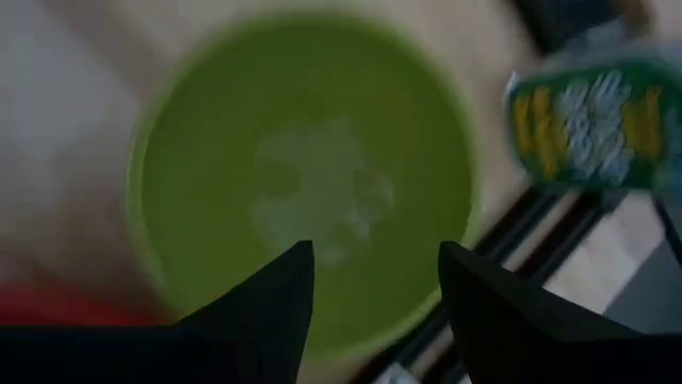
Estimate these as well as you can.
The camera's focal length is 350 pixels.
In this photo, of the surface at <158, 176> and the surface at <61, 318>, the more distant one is the surface at <61, 318>.
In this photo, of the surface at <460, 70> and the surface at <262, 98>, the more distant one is the surface at <460, 70>.
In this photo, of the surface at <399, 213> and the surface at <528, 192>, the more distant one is the surface at <528, 192>.
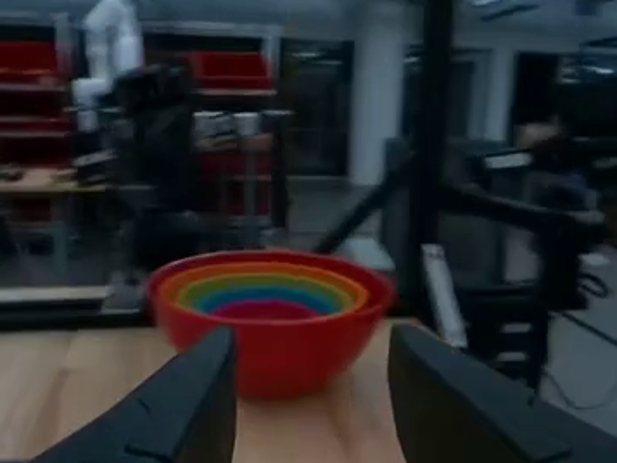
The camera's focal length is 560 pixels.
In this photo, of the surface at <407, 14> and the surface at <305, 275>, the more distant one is the surface at <407, 14>.
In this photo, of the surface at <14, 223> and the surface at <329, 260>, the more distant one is the surface at <14, 223>.
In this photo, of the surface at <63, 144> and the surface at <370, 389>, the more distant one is the surface at <63, 144>.
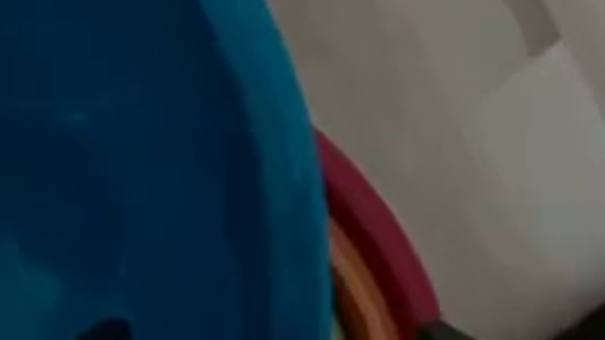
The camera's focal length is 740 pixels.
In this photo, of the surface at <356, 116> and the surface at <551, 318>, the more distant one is the surface at <551, 318>.
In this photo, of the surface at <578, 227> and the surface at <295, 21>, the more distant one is the surface at <578, 227>.
